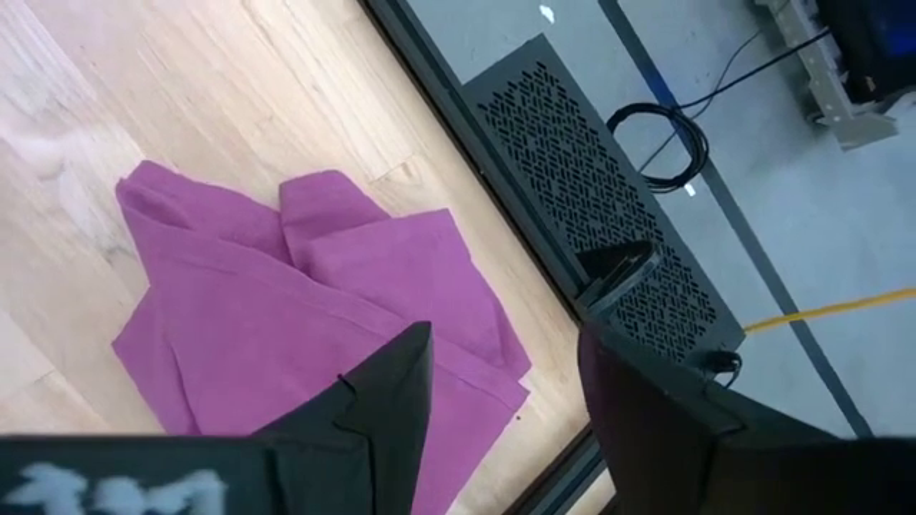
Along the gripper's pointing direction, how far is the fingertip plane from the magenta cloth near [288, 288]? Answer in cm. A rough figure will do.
12 cm.
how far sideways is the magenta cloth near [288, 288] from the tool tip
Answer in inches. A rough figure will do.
Probably 4 in to the left.
